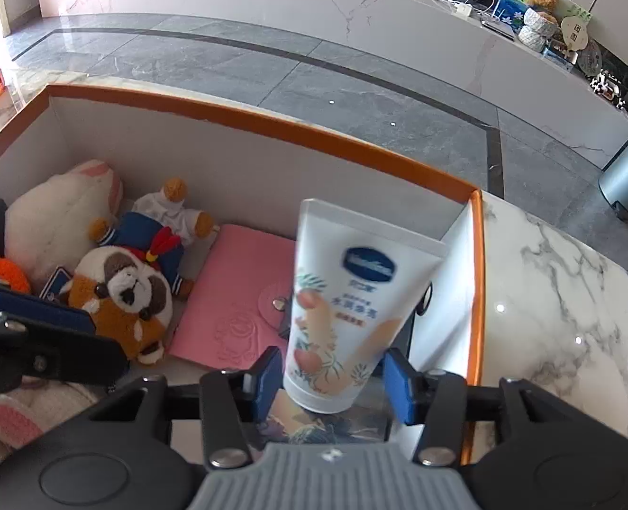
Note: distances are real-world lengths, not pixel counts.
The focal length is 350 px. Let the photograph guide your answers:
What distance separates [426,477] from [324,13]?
1.556m

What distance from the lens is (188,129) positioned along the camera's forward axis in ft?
0.611

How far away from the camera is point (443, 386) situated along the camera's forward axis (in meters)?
0.088

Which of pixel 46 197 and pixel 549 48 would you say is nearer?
pixel 46 197

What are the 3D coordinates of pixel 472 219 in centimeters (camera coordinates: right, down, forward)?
(7.9, -1.8, 16.5)

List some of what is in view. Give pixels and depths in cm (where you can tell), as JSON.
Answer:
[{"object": "orange-rimmed box", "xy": [264, 125], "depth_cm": 17.5}, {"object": "lotion tube", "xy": [354, 308]}, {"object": "marble table", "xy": [558, 312], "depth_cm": 27.7}]

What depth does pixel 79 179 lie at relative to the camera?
194mm

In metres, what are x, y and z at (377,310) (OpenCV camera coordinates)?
(0.022, 0.020, 0.123)

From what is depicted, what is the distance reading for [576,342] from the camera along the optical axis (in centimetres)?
26.3

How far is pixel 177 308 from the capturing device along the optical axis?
0.725 ft

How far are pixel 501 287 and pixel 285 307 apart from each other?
19.4 cm

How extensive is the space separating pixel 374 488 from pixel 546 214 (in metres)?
1.195

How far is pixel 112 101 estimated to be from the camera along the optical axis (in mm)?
179

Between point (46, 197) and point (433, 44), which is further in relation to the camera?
point (433, 44)

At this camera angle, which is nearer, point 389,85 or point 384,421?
point 384,421

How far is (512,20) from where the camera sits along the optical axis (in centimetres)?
109.4

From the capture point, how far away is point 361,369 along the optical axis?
15.1 centimetres

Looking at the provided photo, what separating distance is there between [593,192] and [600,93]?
17.58 inches
